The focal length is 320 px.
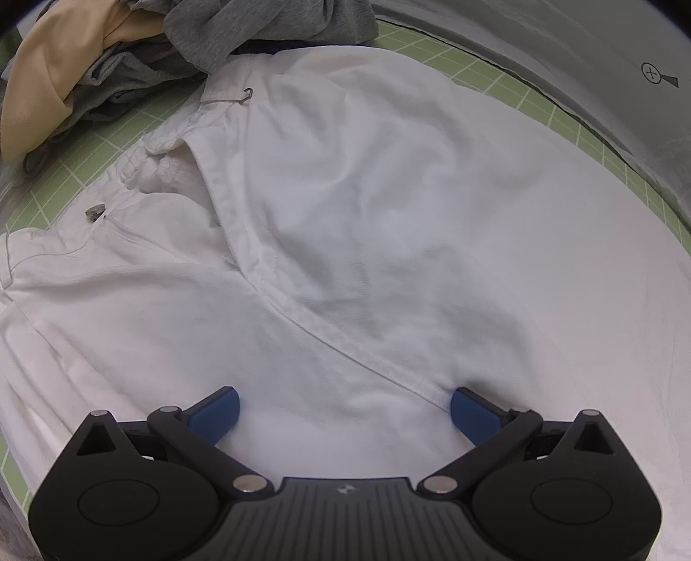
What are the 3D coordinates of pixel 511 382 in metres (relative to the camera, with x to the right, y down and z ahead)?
(0.087, 0.038, 0.148)

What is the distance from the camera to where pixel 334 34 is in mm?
235

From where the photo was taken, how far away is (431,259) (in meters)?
0.17

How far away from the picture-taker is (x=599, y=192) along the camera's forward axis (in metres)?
0.22

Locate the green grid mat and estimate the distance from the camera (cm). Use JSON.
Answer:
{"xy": [108, 151], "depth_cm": 21.5}

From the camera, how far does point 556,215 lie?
20.2 centimetres

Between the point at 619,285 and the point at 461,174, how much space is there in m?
0.16

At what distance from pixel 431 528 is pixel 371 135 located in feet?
0.74

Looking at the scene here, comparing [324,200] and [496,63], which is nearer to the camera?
[324,200]

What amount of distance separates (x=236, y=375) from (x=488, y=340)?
0.13 meters

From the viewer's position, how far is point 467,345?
0.15 m

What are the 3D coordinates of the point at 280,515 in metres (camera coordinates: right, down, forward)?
(-0.012, 0.038, 0.050)

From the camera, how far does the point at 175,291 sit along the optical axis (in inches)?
6.29

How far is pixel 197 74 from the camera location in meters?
0.23

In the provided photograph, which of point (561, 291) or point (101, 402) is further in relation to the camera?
point (561, 291)

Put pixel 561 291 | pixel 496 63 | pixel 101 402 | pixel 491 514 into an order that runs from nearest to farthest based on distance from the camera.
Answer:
pixel 491 514, pixel 101 402, pixel 561 291, pixel 496 63

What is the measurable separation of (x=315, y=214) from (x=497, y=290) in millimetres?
110

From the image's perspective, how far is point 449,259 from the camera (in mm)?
169
